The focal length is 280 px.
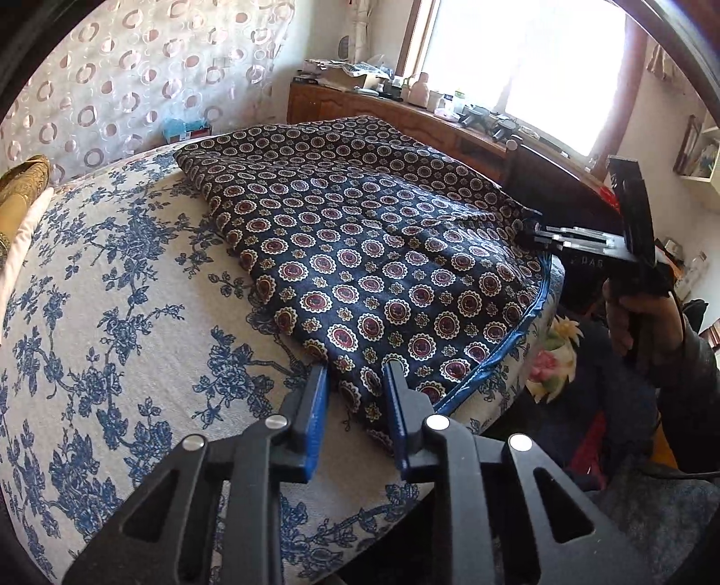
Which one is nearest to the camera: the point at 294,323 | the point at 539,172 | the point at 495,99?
the point at 294,323

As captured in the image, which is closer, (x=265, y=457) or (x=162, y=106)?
(x=265, y=457)

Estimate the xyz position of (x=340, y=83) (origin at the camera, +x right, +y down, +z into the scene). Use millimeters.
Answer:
(-115, -1414, 1415)

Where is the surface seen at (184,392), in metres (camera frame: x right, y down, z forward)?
(-0.081, 0.044, 0.105)

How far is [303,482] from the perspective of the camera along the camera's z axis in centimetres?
6.4

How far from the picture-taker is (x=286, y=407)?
3.33 inches

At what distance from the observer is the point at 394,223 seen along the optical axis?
0.20m

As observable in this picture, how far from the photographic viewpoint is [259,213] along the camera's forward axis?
0.578 ft

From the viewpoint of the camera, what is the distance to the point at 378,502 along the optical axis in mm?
88

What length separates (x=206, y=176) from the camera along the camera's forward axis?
199 mm

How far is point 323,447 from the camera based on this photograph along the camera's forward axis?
0.337 feet

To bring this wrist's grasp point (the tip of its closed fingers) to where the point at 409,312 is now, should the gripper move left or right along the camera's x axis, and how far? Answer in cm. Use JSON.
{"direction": "right", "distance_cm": 2.8}

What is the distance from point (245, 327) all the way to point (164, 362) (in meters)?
0.05

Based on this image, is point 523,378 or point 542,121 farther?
point 542,121

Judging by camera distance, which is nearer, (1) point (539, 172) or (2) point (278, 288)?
(2) point (278, 288)

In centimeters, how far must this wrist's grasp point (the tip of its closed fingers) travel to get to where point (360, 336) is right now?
1.7

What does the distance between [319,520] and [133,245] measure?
218 millimetres

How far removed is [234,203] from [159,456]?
16.9cm

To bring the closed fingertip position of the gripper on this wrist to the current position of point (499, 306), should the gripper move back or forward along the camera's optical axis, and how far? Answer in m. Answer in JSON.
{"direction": "forward", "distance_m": 0.022}

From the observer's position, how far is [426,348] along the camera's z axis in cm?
13.3

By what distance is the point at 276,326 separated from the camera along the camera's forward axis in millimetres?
141

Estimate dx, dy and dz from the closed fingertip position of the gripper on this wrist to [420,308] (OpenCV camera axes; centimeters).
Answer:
(3.5, -2.9, 1.8)

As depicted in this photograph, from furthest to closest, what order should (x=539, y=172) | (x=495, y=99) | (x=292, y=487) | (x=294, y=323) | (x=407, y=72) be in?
(x=407, y=72) → (x=495, y=99) → (x=539, y=172) → (x=294, y=323) → (x=292, y=487)

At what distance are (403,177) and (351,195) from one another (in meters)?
0.09

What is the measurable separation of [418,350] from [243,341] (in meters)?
0.09

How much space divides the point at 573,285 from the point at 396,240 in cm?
67.7

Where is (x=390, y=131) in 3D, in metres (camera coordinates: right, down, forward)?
(0.044, -0.227, 0.324)
